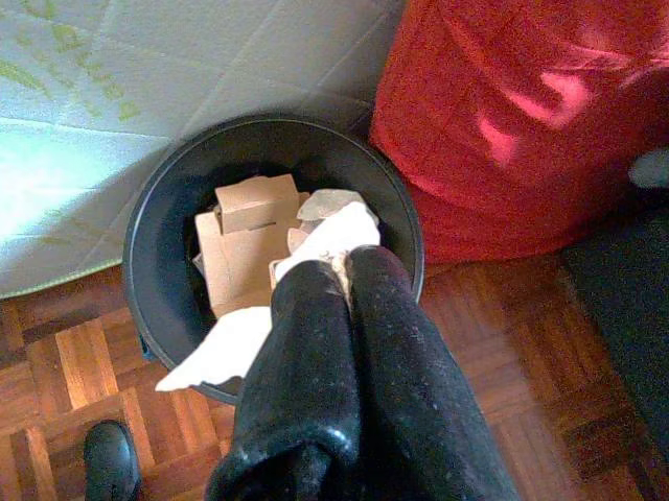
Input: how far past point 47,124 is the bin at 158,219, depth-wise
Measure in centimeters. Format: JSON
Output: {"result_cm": 12.4}
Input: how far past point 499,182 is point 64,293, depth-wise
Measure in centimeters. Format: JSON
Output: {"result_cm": 27.7}
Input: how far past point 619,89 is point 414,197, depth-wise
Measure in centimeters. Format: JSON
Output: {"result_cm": 17.7}
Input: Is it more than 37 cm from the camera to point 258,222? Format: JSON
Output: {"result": true}
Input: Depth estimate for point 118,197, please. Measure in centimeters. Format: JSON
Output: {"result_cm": 50.1}
